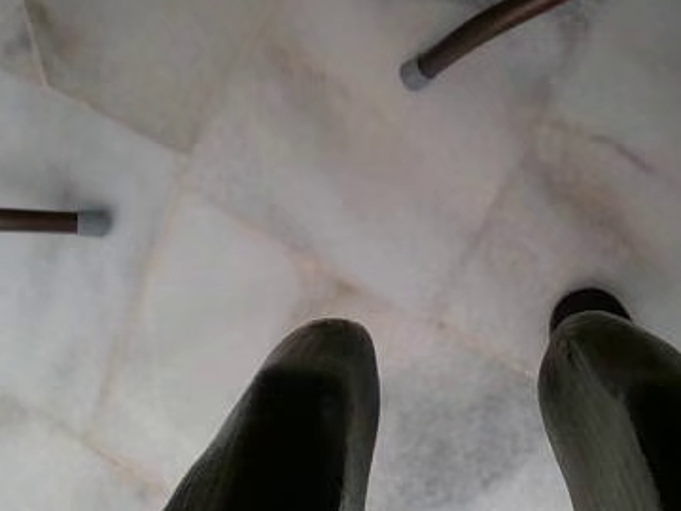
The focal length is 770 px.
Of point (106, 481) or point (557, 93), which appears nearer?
point (557, 93)

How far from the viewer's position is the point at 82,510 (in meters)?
0.752

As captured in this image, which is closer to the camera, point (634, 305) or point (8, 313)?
point (634, 305)

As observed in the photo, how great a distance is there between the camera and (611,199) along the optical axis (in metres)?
0.627

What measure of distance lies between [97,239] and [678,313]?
1.753 feet

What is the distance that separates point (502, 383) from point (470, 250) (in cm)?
11.7

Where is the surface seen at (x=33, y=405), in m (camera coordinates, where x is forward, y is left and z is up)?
(0.772, 0.300, -0.149)

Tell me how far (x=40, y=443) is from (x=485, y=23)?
1.873 feet

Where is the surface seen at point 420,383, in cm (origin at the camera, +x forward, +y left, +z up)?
(66.1, -7.0, -11.2)

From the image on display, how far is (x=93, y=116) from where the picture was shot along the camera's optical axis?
76.6 cm

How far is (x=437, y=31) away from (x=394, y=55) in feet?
0.142

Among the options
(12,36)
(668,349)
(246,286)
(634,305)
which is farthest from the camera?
(12,36)

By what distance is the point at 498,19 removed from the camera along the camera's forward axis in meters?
0.574

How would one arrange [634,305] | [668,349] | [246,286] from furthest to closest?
[246,286], [634,305], [668,349]

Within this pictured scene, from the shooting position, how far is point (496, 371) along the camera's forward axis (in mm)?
644

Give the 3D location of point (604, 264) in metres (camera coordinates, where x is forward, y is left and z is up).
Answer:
(0.626, -0.221, -0.007)

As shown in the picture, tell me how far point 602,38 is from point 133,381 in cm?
52.4

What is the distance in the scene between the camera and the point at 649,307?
2.015ft

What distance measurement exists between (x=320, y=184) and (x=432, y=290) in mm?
138

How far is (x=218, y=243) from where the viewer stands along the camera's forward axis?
2.361ft

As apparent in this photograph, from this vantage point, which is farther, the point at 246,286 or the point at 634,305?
the point at 246,286

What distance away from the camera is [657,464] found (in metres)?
0.063

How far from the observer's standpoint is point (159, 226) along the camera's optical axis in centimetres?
73.8
